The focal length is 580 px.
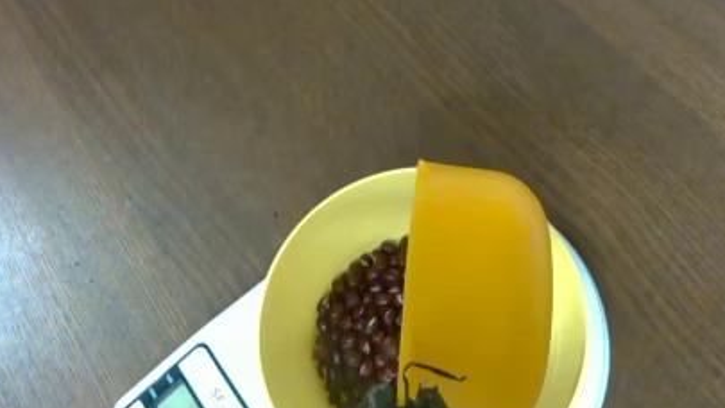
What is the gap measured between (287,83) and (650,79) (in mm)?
214

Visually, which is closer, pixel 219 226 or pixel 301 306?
pixel 301 306

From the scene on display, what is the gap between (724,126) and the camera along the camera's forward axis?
0.981 feet

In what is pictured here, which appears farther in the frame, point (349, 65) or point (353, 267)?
point (349, 65)

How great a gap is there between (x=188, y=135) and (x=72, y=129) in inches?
3.09

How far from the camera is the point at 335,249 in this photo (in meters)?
0.250

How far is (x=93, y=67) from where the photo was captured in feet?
1.289

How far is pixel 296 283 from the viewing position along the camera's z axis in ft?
0.778

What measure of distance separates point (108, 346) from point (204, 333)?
6.7 cm

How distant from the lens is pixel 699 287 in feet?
0.890

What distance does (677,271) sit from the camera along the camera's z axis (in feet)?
0.906

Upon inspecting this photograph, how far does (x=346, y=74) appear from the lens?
355mm

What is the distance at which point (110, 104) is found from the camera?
0.379 metres

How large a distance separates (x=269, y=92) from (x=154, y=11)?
0.111 m

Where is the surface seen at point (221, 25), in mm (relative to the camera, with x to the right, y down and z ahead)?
(-91, -116, 387)

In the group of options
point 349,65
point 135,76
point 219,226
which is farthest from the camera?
point 135,76

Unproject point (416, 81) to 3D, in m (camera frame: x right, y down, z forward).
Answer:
(0.033, -0.073, 0.345)

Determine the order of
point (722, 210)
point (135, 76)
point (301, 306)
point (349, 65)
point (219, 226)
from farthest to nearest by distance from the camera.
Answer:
point (135, 76)
point (349, 65)
point (219, 226)
point (722, 210)
point (301, 306)

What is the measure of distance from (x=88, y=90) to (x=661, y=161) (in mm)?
349

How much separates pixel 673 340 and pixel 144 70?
1.135ft

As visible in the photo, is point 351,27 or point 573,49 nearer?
point 573,49

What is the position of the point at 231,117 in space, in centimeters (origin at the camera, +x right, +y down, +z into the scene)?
(-7.8, -5.2, 35.9)

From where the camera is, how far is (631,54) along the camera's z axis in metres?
0.325
